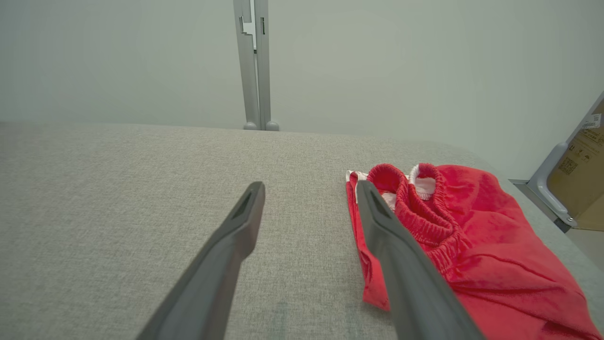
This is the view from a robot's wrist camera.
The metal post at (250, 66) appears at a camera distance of 54.3 cm.
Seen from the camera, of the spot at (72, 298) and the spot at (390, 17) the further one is the spot at (390, 17).
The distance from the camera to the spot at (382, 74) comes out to 55.6 cm.
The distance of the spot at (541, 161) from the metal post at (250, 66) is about 95.3 cm.
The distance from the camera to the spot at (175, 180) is 23.9 cm.
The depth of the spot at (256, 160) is 28.2 cm.
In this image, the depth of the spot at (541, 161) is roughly 73.0 cm.
